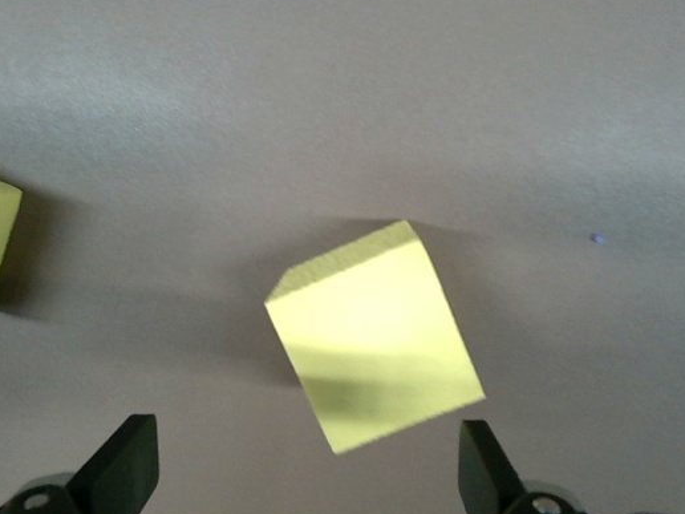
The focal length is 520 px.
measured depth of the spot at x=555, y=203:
23.0 centimetres
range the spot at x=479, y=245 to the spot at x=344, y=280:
8.4 centimetres
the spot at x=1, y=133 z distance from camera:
23.4 centimetres
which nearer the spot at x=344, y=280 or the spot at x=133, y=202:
the spot at x=344, y=280
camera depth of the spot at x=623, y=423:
25.0 centimetres
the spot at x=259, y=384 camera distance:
25.3 centimetres
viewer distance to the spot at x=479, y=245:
23.5 centimetres
